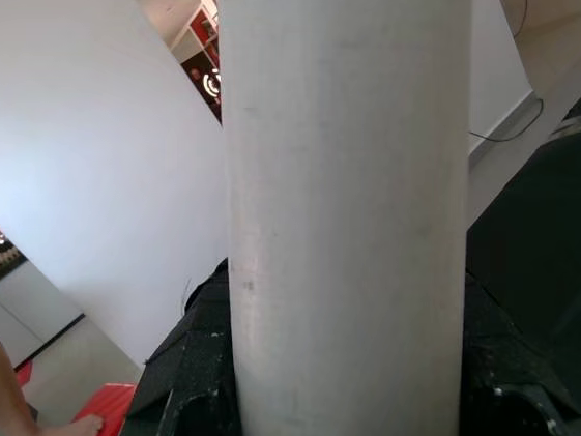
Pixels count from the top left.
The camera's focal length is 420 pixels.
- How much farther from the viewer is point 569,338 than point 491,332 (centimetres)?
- around 24.6 centimetres
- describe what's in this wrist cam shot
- A large off-white cylinder fills the middle of a tilted indoor view, in front of black gripper parts, with a white wall behind and something red at the lower left.
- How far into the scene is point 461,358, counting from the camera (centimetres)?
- around 6.3 centimetres
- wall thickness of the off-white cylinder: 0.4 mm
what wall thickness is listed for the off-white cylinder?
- 0.4 mm
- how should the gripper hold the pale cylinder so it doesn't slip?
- Grip both sides evenly, keep it steady
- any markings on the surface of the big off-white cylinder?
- Faint smudges and small specks
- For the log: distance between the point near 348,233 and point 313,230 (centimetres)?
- around 0.4 centimetres
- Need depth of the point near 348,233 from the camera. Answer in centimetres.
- around 5.3 centimetres
